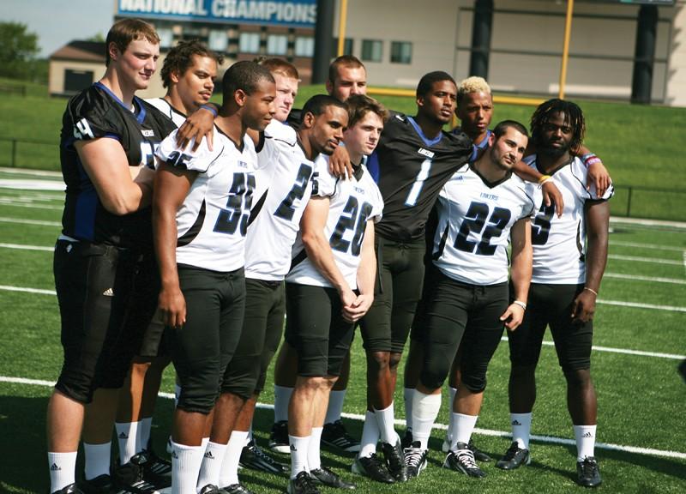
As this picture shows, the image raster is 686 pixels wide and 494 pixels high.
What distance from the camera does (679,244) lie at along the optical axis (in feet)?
56.0

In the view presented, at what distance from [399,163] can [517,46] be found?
31725mm

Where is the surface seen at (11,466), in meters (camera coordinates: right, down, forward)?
(-1.60, 1.06, 4.26)

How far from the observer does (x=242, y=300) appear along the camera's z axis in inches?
146

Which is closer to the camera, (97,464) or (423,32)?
(97,464)

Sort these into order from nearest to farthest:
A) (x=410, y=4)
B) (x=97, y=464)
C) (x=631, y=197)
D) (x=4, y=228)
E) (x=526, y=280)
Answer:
(x=97, y=464) → (x=526, y=280) → (x=4, y=228) → (x=631, y=197) → (x=410, y=4)

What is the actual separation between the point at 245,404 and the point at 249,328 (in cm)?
39

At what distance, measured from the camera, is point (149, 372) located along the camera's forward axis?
4.35 m

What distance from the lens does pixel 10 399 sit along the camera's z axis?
5293 millimetres

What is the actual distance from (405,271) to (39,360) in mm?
2960

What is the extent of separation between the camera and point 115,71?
3.71m

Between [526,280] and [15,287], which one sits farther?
[15,287]

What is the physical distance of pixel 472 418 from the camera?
15.9 feet

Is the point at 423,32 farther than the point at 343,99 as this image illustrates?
Yes

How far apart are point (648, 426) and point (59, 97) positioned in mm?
45438

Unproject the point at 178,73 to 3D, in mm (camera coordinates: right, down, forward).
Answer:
(-860, -910, 4613)

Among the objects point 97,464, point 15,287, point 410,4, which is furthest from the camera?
point 410,4

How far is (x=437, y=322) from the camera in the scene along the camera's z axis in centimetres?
469

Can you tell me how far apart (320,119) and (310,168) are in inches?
9.4

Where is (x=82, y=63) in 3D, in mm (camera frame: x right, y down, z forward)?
(-15412, -10892, 52156)

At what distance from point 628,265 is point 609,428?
8199 mm

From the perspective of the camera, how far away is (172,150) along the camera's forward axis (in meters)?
3.36

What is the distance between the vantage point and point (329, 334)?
14.2 feet
